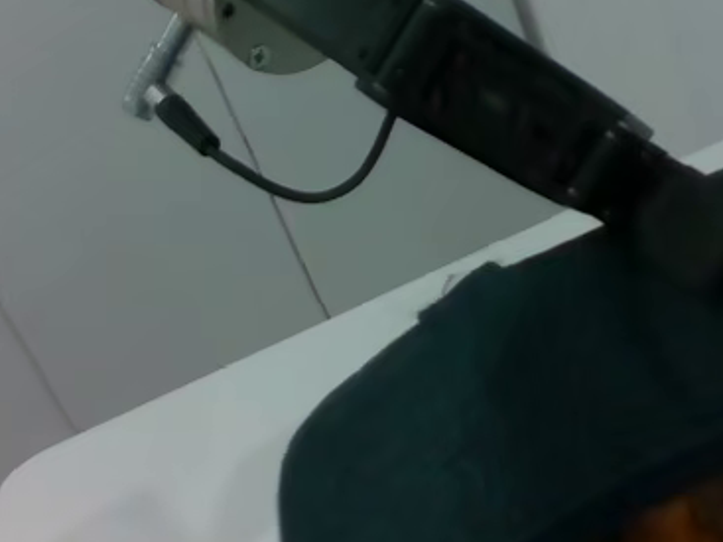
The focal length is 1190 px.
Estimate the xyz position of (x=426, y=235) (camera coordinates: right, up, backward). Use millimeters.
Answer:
(90, 49, -1646)

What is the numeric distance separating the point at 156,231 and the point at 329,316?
0.28 metres

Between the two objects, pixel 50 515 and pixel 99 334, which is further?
pixel 99 334

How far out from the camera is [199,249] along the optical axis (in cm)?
159.3

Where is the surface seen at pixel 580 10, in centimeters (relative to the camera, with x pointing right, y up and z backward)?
(24.4, 29.0, -131.4)

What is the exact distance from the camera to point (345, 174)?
1.58 metres

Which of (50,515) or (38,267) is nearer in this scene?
(50,515)

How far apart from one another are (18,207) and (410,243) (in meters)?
0.52

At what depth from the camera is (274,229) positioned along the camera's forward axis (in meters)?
1.60

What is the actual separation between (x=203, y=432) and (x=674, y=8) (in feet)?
1.97

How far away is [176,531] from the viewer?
60.8cm

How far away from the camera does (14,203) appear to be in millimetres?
1520

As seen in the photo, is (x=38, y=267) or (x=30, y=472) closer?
(x=30, y=472)

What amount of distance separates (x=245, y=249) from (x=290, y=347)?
0.86 m

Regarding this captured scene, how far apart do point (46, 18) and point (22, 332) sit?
0.43 m

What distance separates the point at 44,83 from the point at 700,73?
2.619 feet

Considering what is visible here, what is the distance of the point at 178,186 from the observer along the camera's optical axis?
1547mm

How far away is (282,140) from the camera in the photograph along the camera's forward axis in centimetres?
154.3

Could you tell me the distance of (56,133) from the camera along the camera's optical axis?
1.49 m

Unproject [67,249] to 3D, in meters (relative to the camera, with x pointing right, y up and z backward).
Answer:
(-0.382, 0.029, -1.560)

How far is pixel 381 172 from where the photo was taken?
159.2 centimetres
